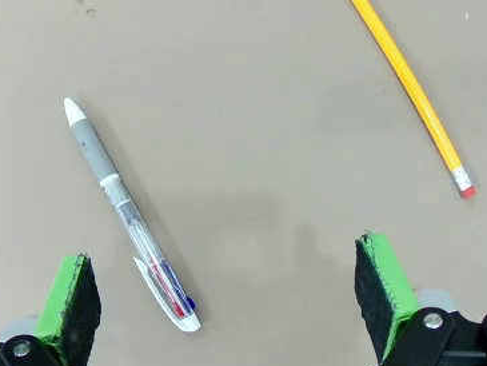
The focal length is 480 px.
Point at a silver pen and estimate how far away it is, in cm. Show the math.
Location: (127, 215)
Endpoints: (64, 108), (192, 332)
Size in pixels = sqrt((192 - 64)^2 + (332 - 108)^2) = 258 px
True size ≈ 13.9 cm
Depth = focal length * true size / size in pixels = 480 * 13.9 / 258 = 25.9 cm
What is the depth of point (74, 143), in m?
0.267
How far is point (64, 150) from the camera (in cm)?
26.8
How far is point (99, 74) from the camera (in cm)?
26.9
